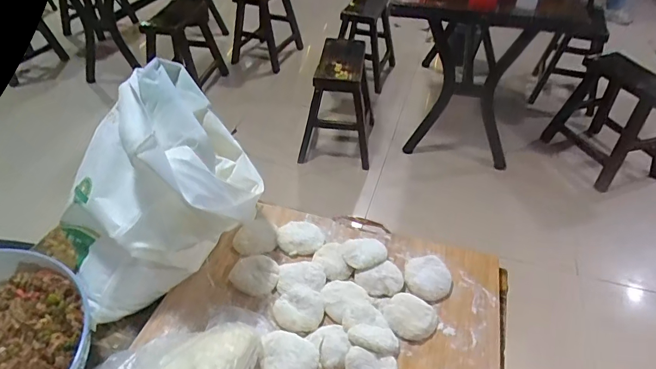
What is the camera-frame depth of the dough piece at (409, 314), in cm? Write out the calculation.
Edges: (393, 296), (429, 337)
Physical size across the line of sight ≈ 7.2 cm
Size in pixels = sqrt((429 - 393)^2 + (337 - 296)^2) = 55 px
Focal length ≈ 430 px
Depth = focal length * physical size / size in pixels = 430 * 7.2 / 55 = 56.3 cm
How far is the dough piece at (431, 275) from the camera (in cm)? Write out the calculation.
Edges: (404, 278), (452, 278)
Physical size across the line of sight ≈ 6.9 cm
Size in pixels = 452 - 404 = 48 px
Depth = focal length * physical size / size in pixels = 430 * 6.9 / 48 = 61.8 cm
